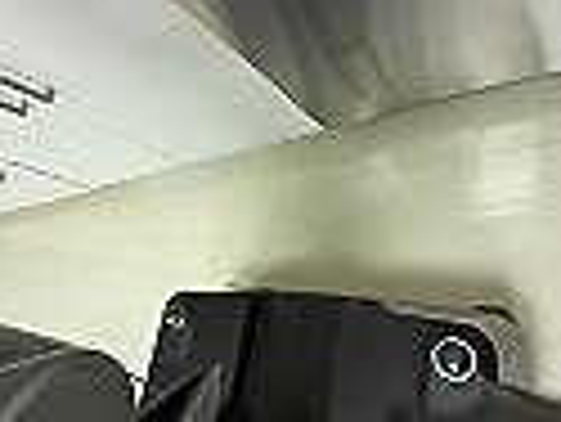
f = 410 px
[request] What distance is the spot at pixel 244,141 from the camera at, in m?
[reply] 1.052 m
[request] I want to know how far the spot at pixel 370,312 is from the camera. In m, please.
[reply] 0.620 m
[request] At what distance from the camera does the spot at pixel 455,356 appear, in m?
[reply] 0.526 m
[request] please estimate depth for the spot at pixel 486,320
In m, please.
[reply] 0.556 m
